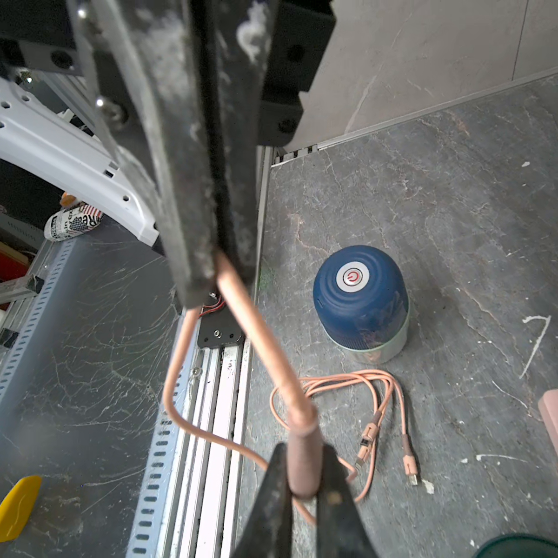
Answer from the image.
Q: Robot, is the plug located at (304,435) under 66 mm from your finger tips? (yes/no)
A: Yes.
